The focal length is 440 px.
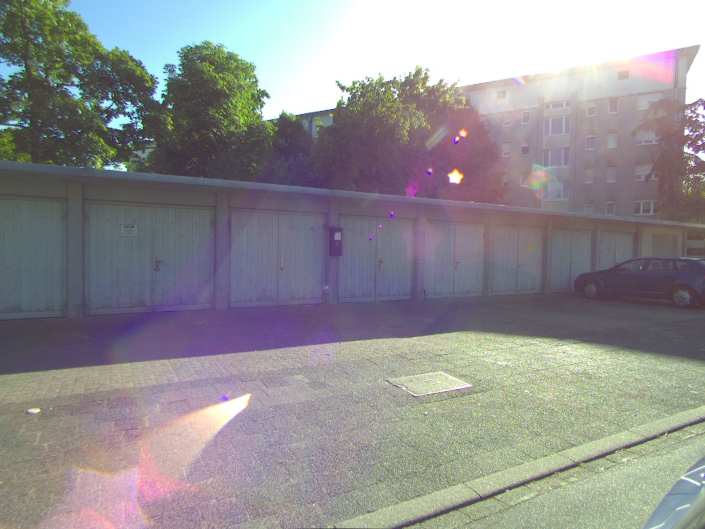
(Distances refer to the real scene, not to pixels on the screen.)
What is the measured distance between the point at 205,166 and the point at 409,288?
1009 centimetres

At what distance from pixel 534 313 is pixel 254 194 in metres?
7.09

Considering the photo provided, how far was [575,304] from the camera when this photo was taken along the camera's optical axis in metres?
12.5

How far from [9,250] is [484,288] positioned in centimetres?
1225

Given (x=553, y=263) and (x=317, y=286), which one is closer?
(x=317, y=286)

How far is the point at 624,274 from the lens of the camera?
13.9 meters

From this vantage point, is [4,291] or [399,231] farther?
[399,231]

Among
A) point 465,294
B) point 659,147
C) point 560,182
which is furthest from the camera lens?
point 560,182

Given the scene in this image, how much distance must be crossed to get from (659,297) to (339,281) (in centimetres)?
1082

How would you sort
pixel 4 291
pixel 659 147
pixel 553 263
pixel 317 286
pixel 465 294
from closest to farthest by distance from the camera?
pixel 4 291, pixel 317 286, pixel 465 294, pixel 553 263, pixel 659 147

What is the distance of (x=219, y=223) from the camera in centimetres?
975

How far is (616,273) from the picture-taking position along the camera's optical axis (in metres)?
14.0

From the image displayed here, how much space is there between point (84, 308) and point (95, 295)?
0.31 m

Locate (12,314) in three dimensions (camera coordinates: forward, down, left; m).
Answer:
(8.12, 0.90, 6.39)

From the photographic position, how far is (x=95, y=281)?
879cm

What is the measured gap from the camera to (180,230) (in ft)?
31.2

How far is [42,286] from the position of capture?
328 inches

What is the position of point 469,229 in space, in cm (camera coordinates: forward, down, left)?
(1366, -104, -361)

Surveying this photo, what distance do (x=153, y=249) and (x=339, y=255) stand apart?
452 centimetres

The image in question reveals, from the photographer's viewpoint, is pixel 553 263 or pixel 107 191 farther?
pixel 553 263

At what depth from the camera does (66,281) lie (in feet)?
28.1

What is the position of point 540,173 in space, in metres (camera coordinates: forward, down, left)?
(37.96, -7.54, -16.23)

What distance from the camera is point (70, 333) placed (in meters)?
7.02
